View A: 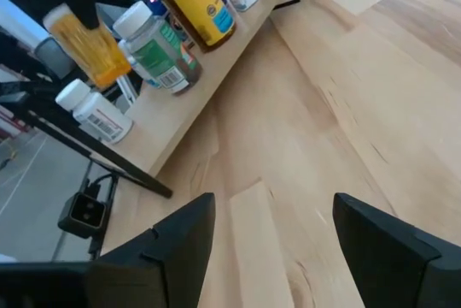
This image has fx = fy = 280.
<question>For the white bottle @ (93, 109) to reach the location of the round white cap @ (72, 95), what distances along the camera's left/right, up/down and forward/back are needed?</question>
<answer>left by 19 millimeters, up by 17 millimeters, back by 17 millimeters</answer>
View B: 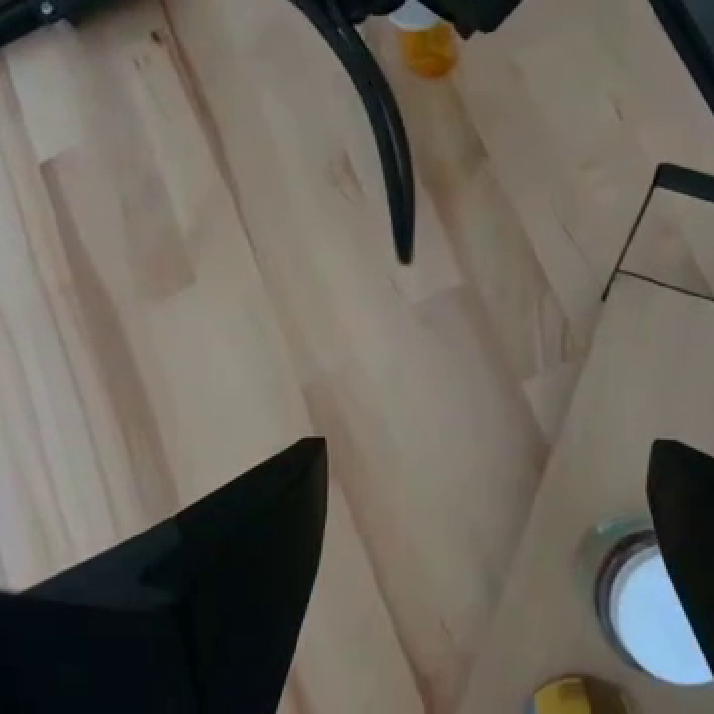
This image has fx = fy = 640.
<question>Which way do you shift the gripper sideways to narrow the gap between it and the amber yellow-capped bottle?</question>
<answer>left</answer>
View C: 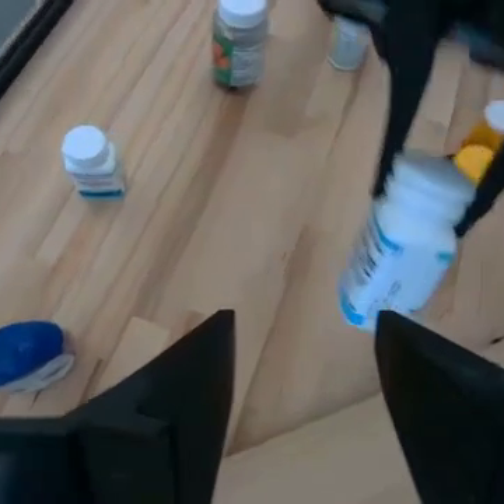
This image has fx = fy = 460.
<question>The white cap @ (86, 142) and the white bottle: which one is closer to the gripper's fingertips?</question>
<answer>the white bottle</answer>
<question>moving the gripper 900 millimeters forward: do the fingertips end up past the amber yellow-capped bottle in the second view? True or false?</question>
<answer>true</answer>
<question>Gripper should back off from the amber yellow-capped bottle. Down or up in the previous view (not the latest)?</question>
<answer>down</answer>
